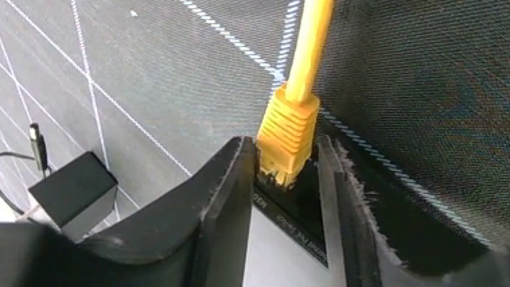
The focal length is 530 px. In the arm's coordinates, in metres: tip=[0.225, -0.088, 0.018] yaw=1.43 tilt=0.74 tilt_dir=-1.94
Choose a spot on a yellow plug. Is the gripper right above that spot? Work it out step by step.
Yellow plug: pixel (289, 125)
Where the gripper would land: (286, 147)
Error right in the picture ≈ 0.007 m
Error up in the picture ≈ 0.017 m
Picture right, in the arm's axes = (cos(yaw), sin(yaw)) = (cos(1.43), sin(1.43)) = (0.140, 0.990)
Picture up, in the arm's axes = (-sin(yaw), cos(yaw)) = (-0.990, 0.140)
Move = error right × picture right + error up × picture up = 0.007 × (0.140, 0.990) + 0.017 × (-0.990, 0.140) = (-0.016, 0.009) m
Goal = tip + move = (0.225, -0.088) + (-0.016, 0.009) = (0.209, -0.079) m
Distance to move = √((-0.016)² + 0.009²) = 0.018 m
Lined up (within 0.02 m)? 0.018 < 0.02, so yes
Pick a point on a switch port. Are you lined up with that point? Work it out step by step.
Switch port: pixel (277, 193)
Where the gripper would land: (286, 147)
Error right in the picture ≈ 0.003 m
Error up in the picture ≈ -0.010 m
Picture right, in the arm's axes = (cos(yaw), sin(yaw)) = (cos(1.43), sin(1.43)) = (0.140, 0.990)
Picture up, in the arm's axes = (-sin(yaw), cos(yaw)) = (-0.990, 0.140)
Move = error right × picture right + error up × picture up = 0.003 × (0.140, 0.990) + (-0.010) × (-0.990, 0.140) = (0.010, 0.002) m
Goal = tip + move = (0.225, -0.088) + (0.010, 0.002) = (0.235, -0.086) m
Distance to move = √(0.010² + 0.002²) = 0.010 m
Lined up (within 0.02 m)? 0.010 < 0.02, so yes
